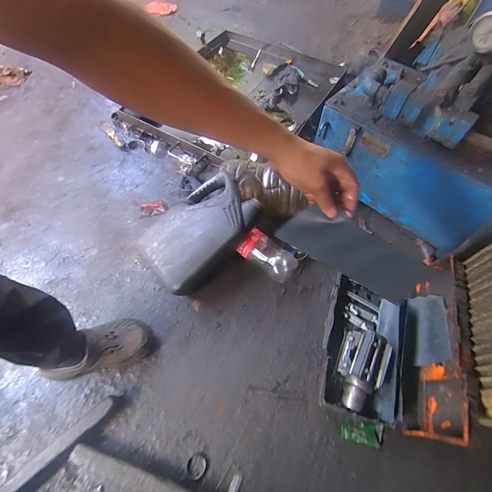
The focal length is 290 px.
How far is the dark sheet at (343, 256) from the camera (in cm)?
47.9
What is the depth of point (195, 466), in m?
0.648
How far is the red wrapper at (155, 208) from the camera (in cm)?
99.6
